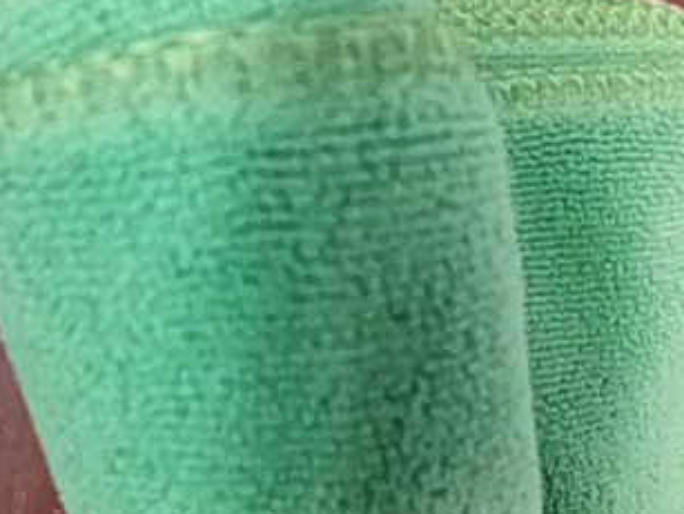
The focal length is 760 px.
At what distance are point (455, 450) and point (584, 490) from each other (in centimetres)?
5.6

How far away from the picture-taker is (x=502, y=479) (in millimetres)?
69

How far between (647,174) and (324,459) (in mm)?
72

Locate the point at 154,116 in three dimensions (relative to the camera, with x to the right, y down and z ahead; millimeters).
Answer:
(-14, -11, 57)

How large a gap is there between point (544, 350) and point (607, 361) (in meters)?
0.012

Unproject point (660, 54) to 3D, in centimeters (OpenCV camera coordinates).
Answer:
(4.9, -3.2, 10.8)

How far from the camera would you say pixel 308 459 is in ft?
0.203

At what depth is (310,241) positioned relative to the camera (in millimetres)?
59

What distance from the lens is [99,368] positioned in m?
0.060

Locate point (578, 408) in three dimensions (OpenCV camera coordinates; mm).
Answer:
(36, 22, 109)

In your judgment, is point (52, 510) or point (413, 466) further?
point (52, 510)

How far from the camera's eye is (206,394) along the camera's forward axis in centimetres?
6.0

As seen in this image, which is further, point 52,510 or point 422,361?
point 52,510

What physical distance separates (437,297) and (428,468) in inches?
0.60

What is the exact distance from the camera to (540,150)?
0.104 m

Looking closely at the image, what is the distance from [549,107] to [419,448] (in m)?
0.059

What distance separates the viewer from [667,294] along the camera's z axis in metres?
0.112

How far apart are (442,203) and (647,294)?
6.3cm

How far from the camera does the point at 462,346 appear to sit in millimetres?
65

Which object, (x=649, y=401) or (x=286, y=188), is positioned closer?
(x=286, y=188)

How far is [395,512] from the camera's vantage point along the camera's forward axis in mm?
64
